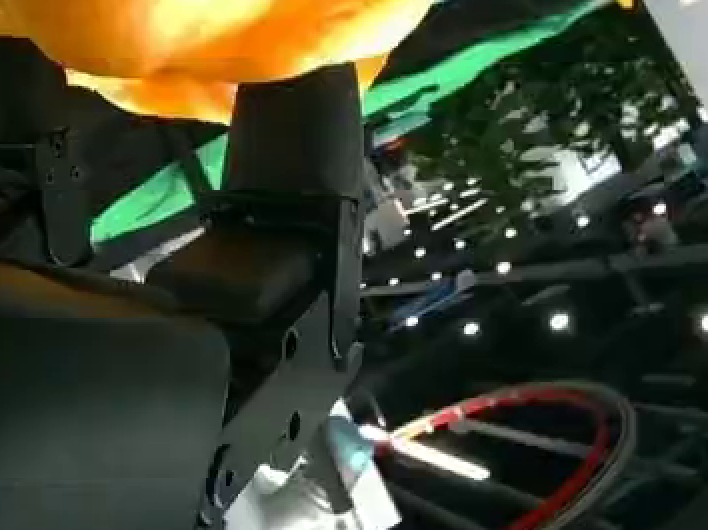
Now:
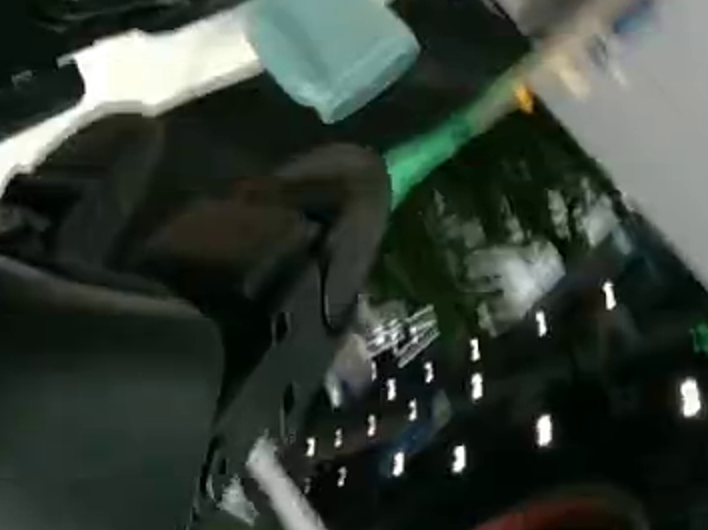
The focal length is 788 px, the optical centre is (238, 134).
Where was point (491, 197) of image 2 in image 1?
[563, 85]
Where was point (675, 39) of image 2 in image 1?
out of view
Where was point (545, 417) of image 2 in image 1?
[564, 307]
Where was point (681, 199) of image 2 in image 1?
out of view
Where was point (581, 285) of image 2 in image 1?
[633, 185]
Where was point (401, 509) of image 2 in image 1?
[405, 359]
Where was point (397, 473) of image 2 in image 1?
[410, 323]
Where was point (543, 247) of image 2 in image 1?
[604, 145]
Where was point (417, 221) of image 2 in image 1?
[483, 104]
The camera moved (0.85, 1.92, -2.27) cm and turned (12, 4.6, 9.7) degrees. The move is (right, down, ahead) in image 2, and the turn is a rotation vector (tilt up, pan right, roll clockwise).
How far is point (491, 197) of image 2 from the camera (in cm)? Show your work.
Match in image 1: (563, 85)
Lens distortion: small
Corrected for the turn = (563, 85) rotated by (-12, -4.6, -9.7) degrees = (493, 202)
Shift in y = 202 - 197 = 5 px, too small to triangulate
Depth by eye: about 402.2 cm
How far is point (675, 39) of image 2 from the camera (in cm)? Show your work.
Match in image 1: out of view, so can't triangulate
Depth by eye: about 202.7 cm
